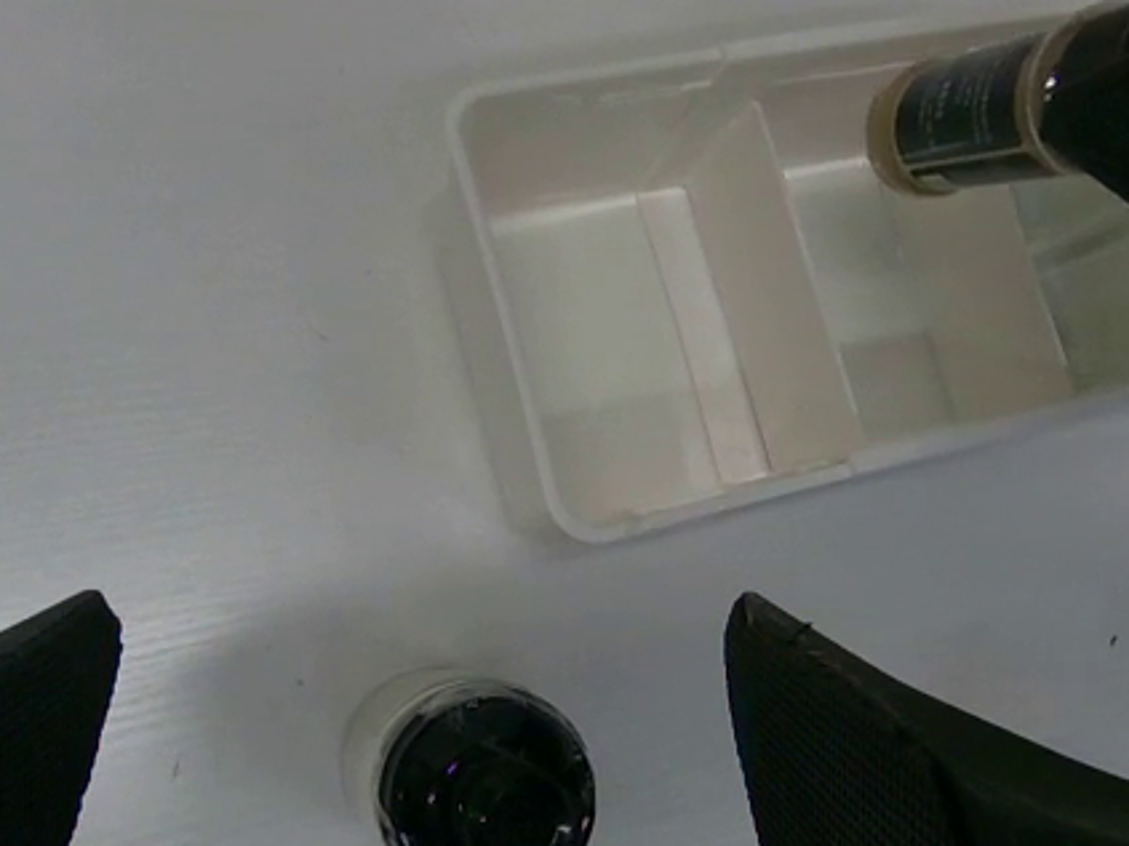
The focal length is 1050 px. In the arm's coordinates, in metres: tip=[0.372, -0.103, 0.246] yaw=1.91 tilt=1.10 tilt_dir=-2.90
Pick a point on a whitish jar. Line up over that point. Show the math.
Whitish jar: pixel (479, 793)
Going straight down, the gripper lands at: (321, 669)
Gap right in the image ≈ 0.034 m
Gap up in the image ≈ -0.034 m
Image right, in the arm's axes = (cos(yaw), sin(yaw)) = (cos(1.91), sin(1.91)) = (-0.333, 0.943)
Image up, in the arm's axes = (-sin(yaw), cos(yaw)) = (-0.943, -0.333)
Move = gap right · image right + gap up · image up = 0.034 · (-0.333, 0.943) + (-0.034) · (-0.943, -0.333) = (0.021, 0.043) m
New position = tip + move = (0.372, -0.103) + (0.021, 0.043) = (0.393, -0.060) m
Distance to move = √(0.021² + 0.043²) = 0.048 m
Lined up to begin with (within 0.02 m)? 0.048 ≥ 0.02, so no
